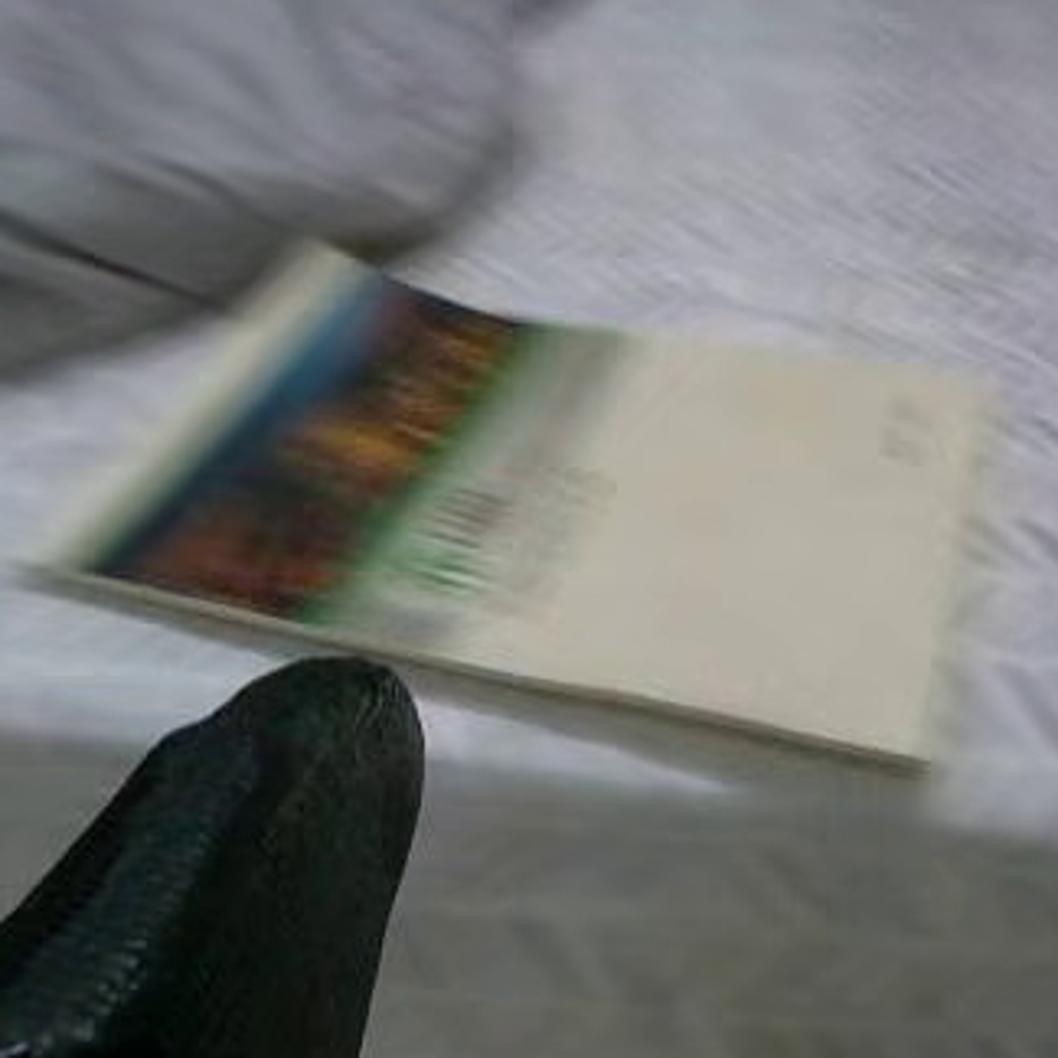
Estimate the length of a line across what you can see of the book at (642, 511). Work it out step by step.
Actual size ≈ 27.6 cm
Endpoints: (189, 421), (958, 575)
Size in the image = √((958 - 189)² + (575 - 421)²) = 784 px
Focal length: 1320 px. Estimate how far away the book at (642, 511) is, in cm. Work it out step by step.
Distance from the camera = focal length × actual size / size in the image = 1320 × 27.6 / 784 = 46.5 cm
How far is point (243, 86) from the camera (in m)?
0.706
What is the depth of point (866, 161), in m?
0.751
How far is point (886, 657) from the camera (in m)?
0.405
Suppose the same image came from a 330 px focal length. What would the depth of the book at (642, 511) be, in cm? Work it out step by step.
Distance from the camera = focal length × actual size / size in the image = 330 × 27.6 / 784 = 11.6 cm
